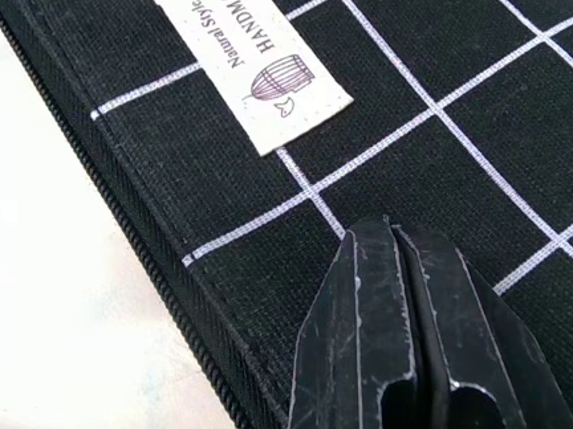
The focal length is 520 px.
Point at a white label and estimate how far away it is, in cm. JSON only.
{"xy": [264, 69], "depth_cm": 11.8}
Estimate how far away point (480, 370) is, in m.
0.060
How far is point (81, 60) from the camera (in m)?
0.116
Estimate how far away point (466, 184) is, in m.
0.109
